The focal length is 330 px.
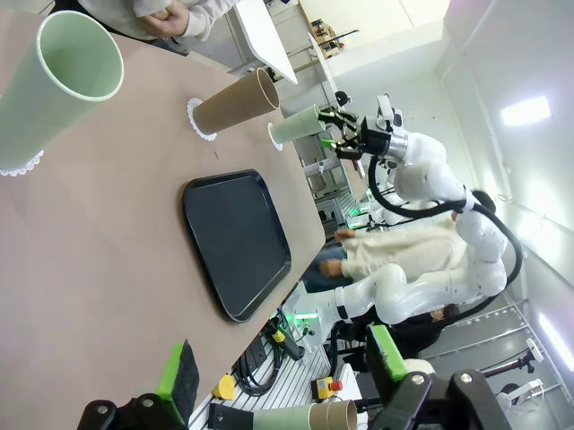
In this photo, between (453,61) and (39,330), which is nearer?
(39,330)

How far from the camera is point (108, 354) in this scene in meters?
0.300

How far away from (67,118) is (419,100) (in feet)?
16.421

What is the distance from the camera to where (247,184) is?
29.22 inches

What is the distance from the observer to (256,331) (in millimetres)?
590

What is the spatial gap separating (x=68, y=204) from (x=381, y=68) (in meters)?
4.530

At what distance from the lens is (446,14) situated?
3335 millimetres

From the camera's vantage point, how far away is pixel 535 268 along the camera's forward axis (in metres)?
3.044

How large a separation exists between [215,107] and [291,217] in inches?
17.40

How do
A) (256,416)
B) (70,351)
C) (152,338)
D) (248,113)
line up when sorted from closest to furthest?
(70,351)
(152,338)
(248,113)
(256,416)

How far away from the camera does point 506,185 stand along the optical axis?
11.139 feet

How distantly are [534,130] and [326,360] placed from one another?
3.038 metres

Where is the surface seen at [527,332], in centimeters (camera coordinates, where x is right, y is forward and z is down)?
(286.0, 286.3, 130.3)

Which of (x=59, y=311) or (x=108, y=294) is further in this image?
(x=108, y=294)

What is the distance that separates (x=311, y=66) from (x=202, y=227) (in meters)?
4.078

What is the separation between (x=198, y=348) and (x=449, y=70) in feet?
16.401

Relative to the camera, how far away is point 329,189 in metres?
2.840

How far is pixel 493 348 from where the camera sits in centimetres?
289.9

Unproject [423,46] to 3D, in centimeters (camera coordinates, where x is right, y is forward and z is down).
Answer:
(189.2, 363.7, -235.3)

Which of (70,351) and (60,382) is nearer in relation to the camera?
(60,382)

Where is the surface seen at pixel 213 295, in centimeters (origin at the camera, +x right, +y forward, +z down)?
(-11.3, 50.8, 12.0)

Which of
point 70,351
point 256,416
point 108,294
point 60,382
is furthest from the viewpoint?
point 256,416

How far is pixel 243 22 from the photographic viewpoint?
1169mm
